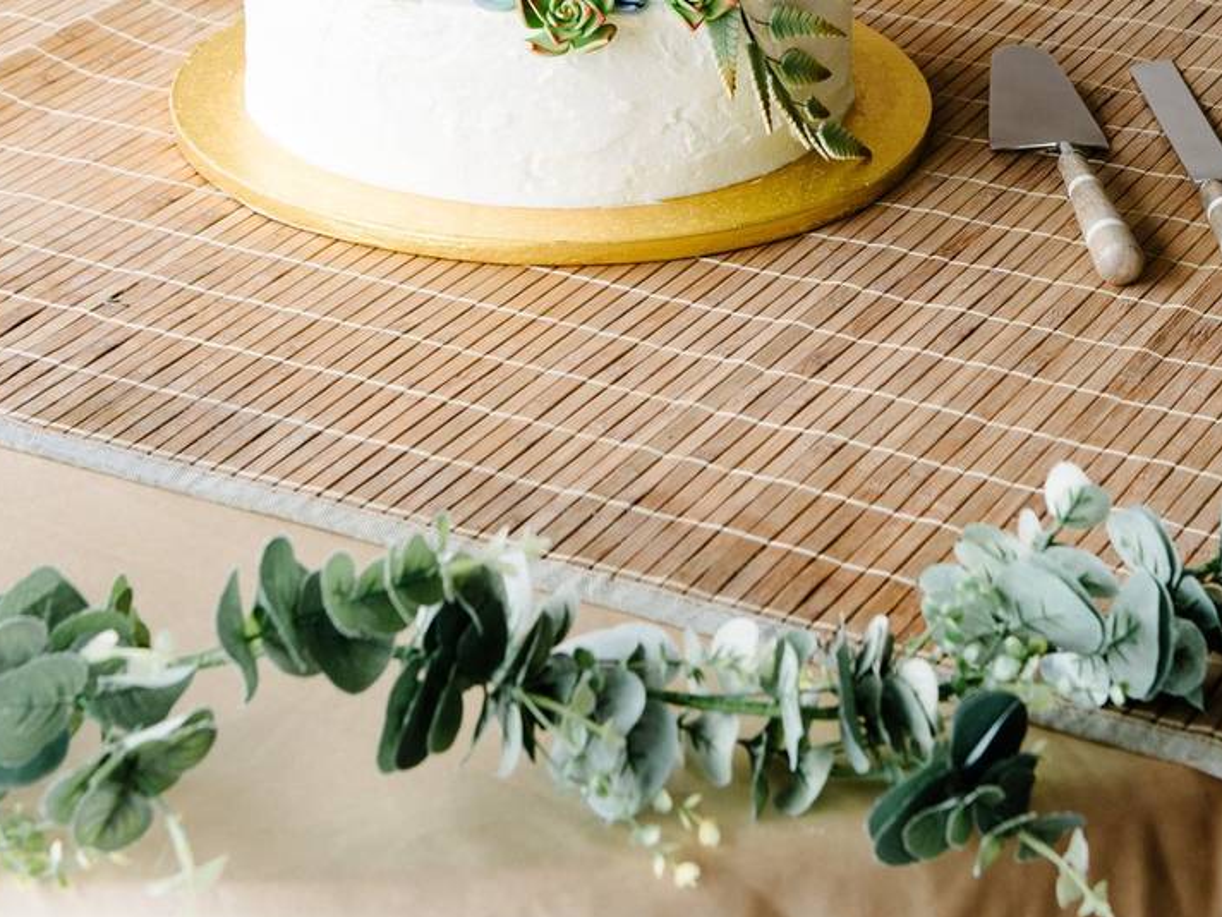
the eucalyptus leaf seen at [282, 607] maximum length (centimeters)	5
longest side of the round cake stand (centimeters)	34
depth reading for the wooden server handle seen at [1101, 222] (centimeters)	149
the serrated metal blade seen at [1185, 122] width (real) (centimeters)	2
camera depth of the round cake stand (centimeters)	148
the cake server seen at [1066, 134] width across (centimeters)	6
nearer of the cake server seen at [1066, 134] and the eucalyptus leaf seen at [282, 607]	eucalyptus leaf
